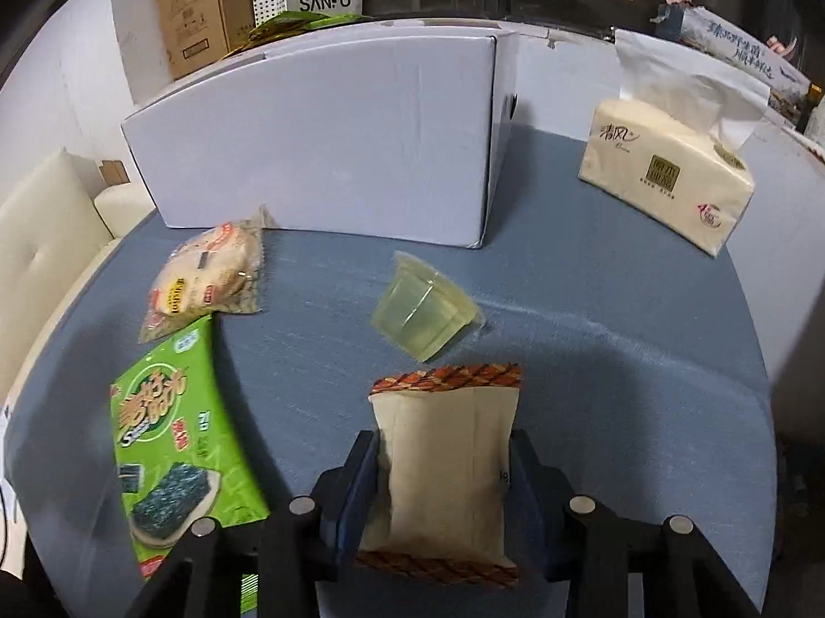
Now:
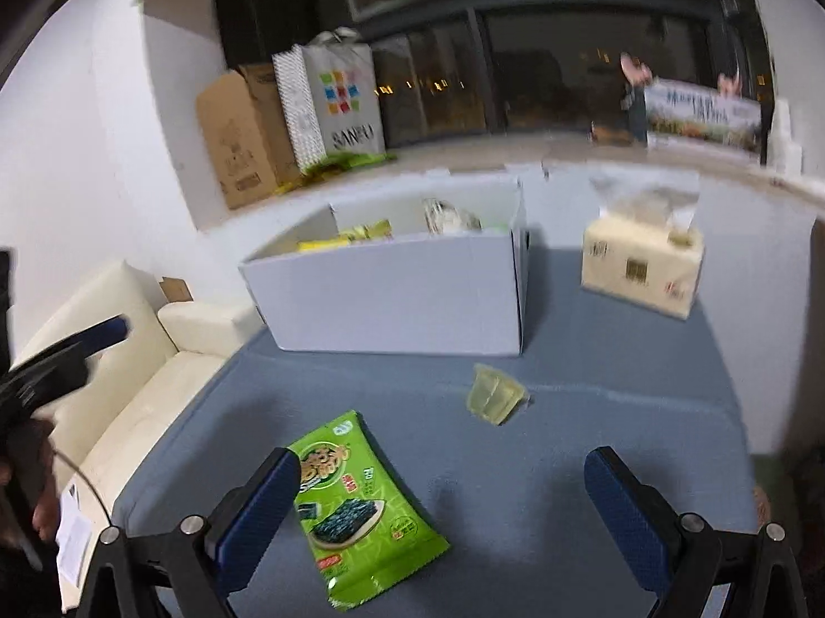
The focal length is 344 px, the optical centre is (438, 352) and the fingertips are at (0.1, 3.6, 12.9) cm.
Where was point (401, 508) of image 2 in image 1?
[242, 491]
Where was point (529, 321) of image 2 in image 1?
[498, 207]
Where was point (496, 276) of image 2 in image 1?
[457, 109]
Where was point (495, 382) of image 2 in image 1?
[426, 288]
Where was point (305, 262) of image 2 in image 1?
[184, 101]
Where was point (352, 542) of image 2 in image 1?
[177, 538]
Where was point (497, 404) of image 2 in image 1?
[426, 327]
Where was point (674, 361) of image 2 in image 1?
[701, 310]
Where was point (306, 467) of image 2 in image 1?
[135, 405]
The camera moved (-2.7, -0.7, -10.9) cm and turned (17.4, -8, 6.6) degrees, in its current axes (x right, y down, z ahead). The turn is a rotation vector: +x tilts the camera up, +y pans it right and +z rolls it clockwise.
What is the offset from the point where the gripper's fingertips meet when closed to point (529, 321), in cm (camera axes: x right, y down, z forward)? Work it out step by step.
Match in image 1: (498, 207)
Lens distortion: too large to triangulate
Estimated depth: about 34.2 cm
Right of the camera: about 9.2 cm
Down from the camera: about -3.1 cm
From the fingertips = (right, down, depth) - fingertips = (9.2, -3.1, 34.2) - (0.1, 3.6, 12.9) = (9.1, -6.7, 21.3) cm
If I closed now, would that point be between the fingertips? no
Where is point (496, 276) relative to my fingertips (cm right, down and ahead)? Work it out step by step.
Match in image 1: (457, 109)
Lens distortion: too large to triangulate
Estimated depth: about 25.7 cm
Right of the camera = (x - centre x) * depth / focal length = (496 - 438) * 25.7 / 344 = 4.3 cm
Down from the camera = (y - centre y) * depth / focal length = (276 - 352) * 25.7 / 344 = -5.7 cm
From the fingertips = (right, down, depth) - fingertips = (4.3, -5.7, 25.7) - (0.1, 3.6, 12.9) = (4.2, -9.3, 12.8) cm
If I closed now, would that point be between the fingertips? no
